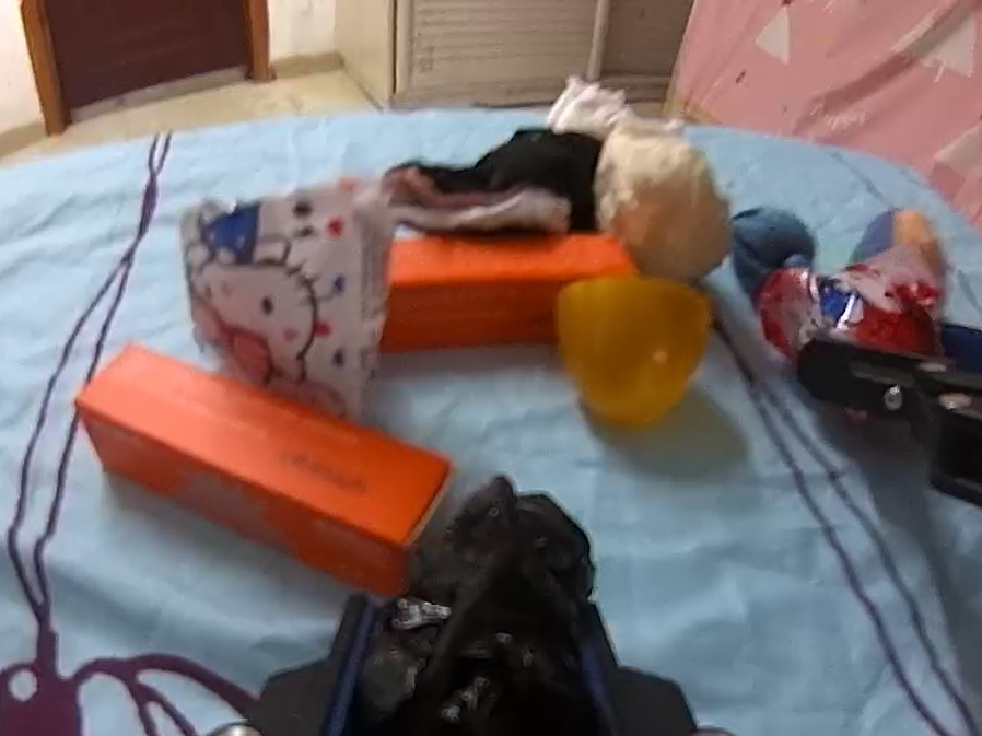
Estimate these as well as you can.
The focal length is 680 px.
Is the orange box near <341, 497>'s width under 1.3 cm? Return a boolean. false
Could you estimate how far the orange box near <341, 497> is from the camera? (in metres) 0.131 m.
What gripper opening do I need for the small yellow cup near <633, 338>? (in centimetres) It's about 3.7 cm across.
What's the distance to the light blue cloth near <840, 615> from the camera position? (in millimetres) Depth: 145 mm.
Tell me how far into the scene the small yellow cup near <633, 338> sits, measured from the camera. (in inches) Somewhere near 6.2 in.
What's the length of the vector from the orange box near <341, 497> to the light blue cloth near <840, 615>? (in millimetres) They're about 121 mm apart.
